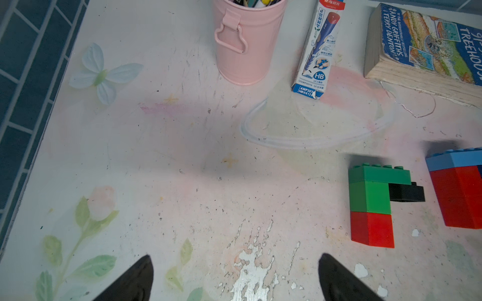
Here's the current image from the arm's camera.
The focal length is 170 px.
Measured from the fingertips, the green brick at (369,193) is 221mm away.
